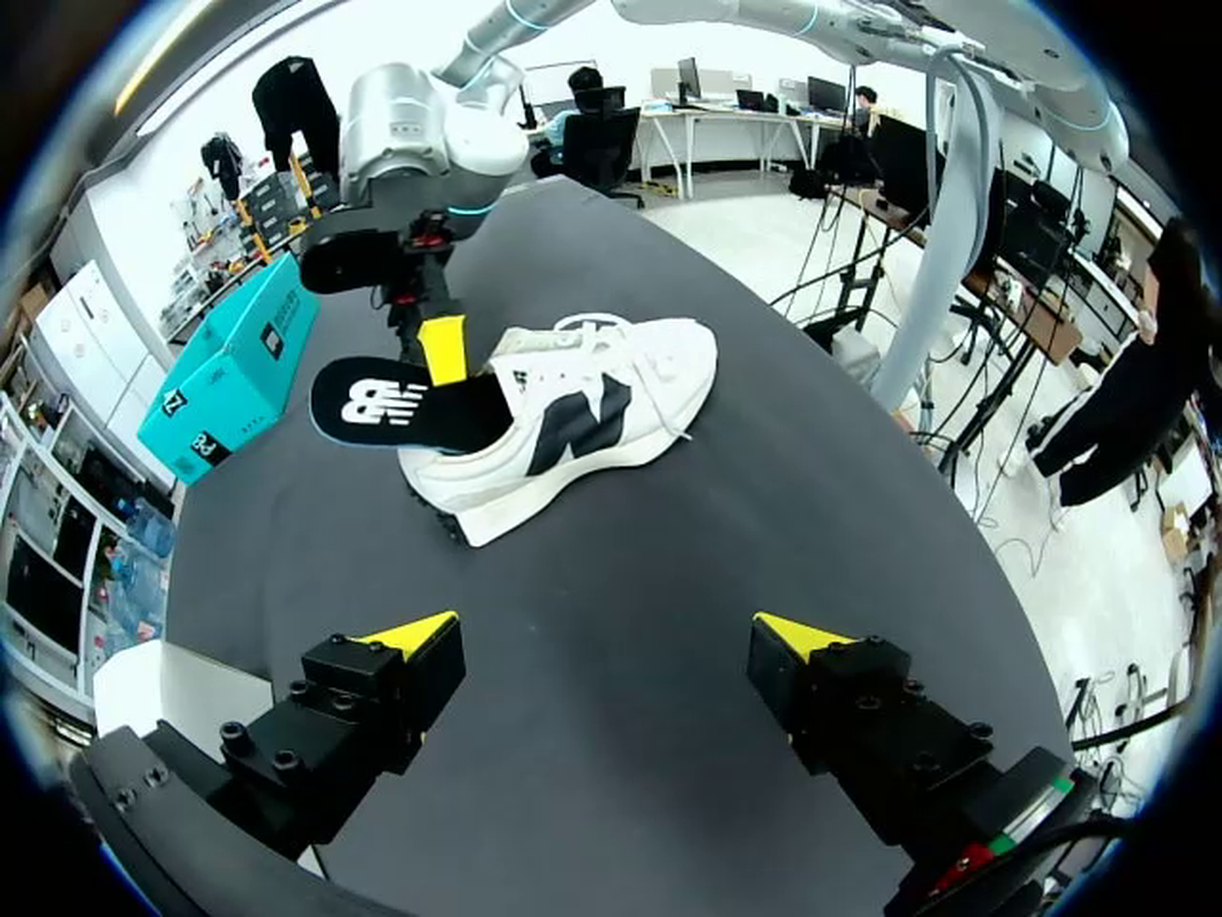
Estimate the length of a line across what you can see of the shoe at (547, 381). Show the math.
Physical size ≈ 12.4 cm
Opposite edges: (521, 328), (591, 470)
Size in the image = √((591 - 521)² + (470 - 328)²) = 158 px
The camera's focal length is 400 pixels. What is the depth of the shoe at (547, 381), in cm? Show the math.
Depth = focal length × physical size / size in the image = 400 × 12.4 / 158 = 31.4 cm
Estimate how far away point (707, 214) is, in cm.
236.6
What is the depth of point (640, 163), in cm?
270.3
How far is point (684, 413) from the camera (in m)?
0.331
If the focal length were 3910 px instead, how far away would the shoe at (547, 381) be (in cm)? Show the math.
Depth = focal length × physical size / size in the image = 3910 × 12.4 / 158 = 306.9 cm
